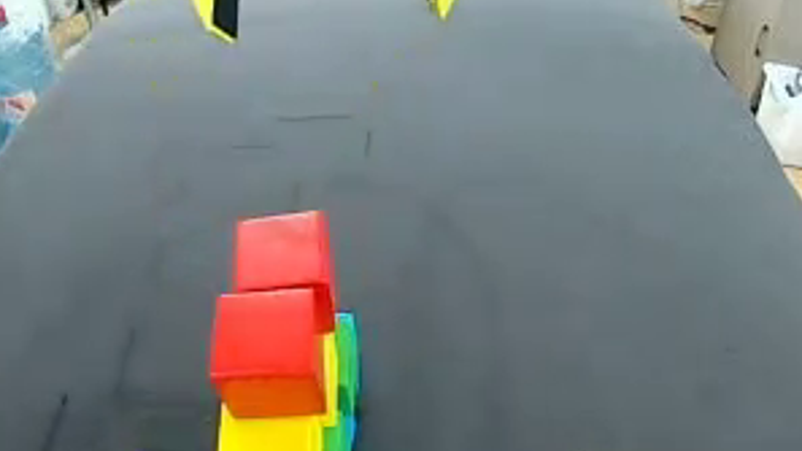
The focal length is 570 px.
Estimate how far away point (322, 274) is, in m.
0.18
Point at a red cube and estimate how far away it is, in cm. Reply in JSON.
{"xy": [265, 347], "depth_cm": 16.1}
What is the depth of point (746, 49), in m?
1.57
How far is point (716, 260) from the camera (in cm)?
31.3
